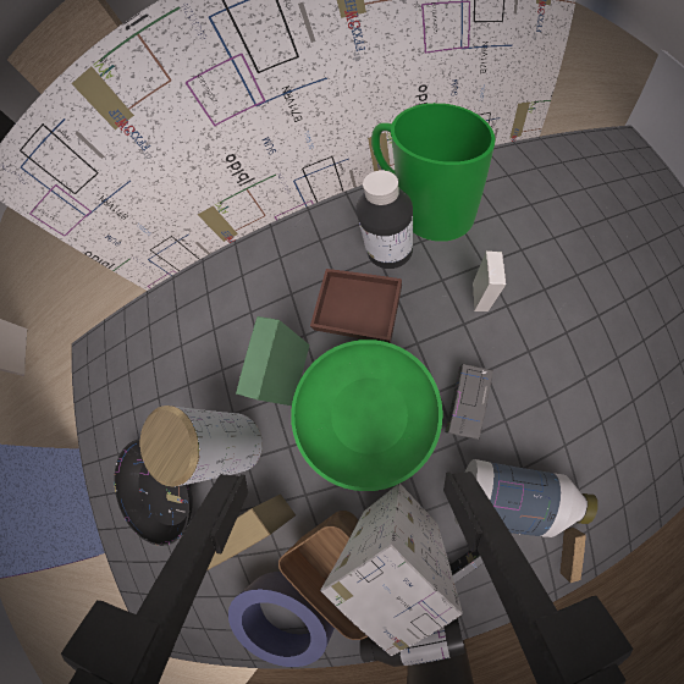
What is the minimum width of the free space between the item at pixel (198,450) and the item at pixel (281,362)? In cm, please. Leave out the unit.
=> 3.4
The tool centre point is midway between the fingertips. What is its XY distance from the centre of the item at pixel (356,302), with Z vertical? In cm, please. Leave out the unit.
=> 14.9
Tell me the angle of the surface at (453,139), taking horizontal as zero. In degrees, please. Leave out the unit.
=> 90
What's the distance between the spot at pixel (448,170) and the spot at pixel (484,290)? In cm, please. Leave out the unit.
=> 11.1
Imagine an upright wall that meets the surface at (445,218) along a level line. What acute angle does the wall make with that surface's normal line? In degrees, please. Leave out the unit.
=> 89
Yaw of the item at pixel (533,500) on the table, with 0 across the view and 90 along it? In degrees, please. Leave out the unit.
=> 15
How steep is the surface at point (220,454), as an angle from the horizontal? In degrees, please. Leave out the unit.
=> 90
